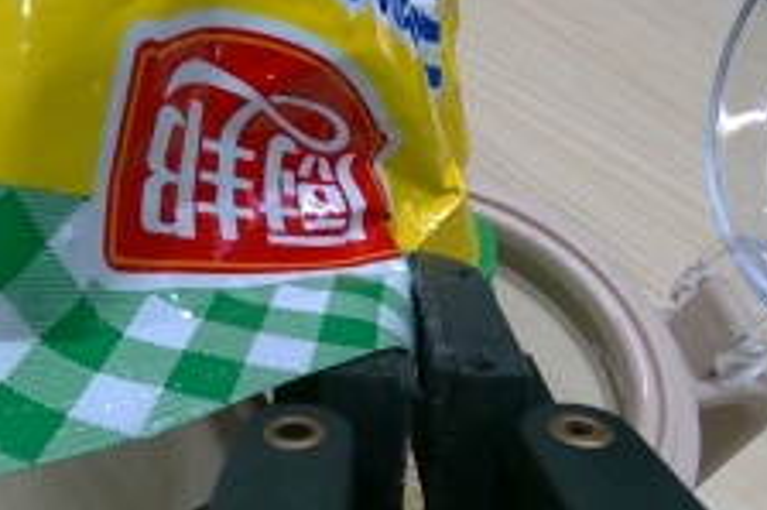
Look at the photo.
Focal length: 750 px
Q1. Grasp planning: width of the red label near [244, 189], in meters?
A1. 0.032 meters.

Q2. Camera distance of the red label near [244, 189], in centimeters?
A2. 8.3 centimeters.

